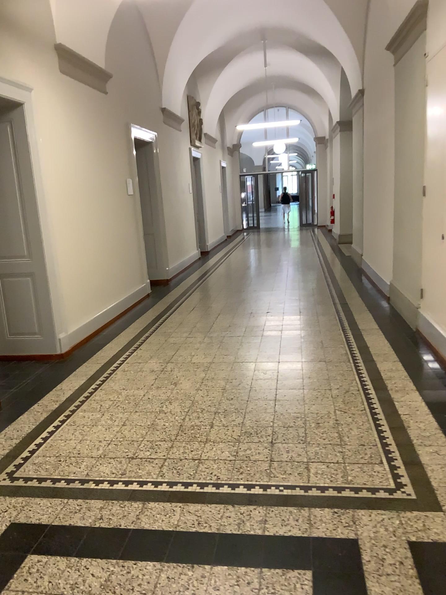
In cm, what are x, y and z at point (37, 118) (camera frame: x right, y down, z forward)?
(-173, -164, 457)

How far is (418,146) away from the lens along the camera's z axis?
4.58 m

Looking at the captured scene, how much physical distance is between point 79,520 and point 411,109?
14.9ft

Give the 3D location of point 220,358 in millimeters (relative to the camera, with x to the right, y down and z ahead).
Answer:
(-29, 565, 4492)

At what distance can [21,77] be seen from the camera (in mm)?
4422

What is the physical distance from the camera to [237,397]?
3.62 meters

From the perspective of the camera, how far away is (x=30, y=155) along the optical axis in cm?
444

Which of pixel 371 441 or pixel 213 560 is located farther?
pixel 371 441

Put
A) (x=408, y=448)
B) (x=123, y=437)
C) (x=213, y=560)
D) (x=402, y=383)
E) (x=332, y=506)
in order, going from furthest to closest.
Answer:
(x=402, y=383) → (x=123, y=437) → (x=408, y=448) → (x=332, y=506) → (x=213, y=560)

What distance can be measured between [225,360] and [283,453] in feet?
5.47

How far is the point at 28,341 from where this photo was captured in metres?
4.78

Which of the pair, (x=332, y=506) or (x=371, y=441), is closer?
(x=332, y=506)

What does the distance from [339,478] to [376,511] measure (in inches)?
11.7

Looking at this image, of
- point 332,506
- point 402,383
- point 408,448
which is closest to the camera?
point 332,506

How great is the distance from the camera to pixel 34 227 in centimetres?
452

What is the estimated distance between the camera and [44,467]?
111 inches

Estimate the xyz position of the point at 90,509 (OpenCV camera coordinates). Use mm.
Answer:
(-648, 1036, 2402)

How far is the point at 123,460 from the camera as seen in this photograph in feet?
9.32

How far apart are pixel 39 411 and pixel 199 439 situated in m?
1.31

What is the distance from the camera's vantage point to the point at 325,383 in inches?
149

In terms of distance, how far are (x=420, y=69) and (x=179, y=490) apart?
13.8ft

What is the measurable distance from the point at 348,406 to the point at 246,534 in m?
1.44
